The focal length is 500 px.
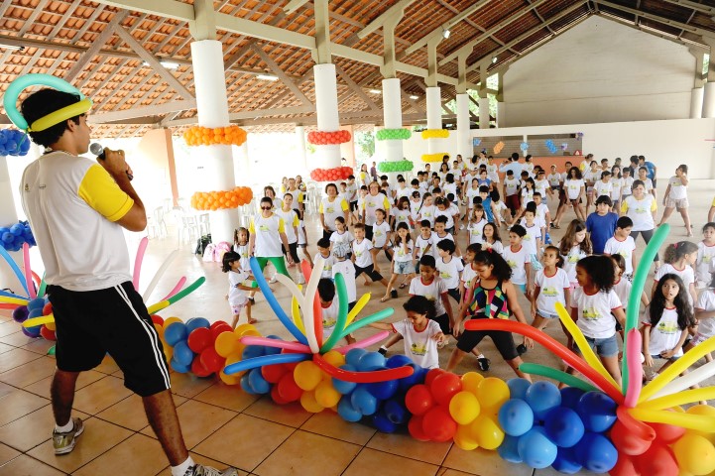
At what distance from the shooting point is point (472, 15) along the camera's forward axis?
14.6m

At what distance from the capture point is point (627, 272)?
448 centimetres

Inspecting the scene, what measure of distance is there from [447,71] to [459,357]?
1836 centimetres

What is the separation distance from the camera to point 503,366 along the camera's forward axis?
12.2 ft

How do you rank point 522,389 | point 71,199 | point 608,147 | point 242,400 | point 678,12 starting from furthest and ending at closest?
point 608,147 → point 678,12 → point 242,400 → point 522,389 → point 71,199

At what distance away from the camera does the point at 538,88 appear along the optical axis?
20422mm

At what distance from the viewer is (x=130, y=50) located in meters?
9.98

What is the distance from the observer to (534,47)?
68.4 ft

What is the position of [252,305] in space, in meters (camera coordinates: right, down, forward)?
(-1.22, 0.79, 5.74)

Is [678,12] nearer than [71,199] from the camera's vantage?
No

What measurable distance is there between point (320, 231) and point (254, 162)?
14348 mm

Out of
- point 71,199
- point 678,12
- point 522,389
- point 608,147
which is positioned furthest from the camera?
point 608,147

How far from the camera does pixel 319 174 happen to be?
958 cm

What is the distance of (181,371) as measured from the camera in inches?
132

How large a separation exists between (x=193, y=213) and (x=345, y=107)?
39.7 ft

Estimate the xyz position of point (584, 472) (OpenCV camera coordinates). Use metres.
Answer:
(1.05, 1.09, 2.29)

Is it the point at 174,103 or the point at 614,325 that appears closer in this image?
the point at 614,325

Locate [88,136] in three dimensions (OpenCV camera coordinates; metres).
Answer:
(-1.18, -0.45, 2.18)

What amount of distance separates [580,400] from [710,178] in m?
18.4

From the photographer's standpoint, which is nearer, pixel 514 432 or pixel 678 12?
pixel 514 432

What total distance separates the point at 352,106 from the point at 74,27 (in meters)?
13.3

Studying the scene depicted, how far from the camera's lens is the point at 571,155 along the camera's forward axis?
716 inches

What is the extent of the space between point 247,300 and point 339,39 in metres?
8.93
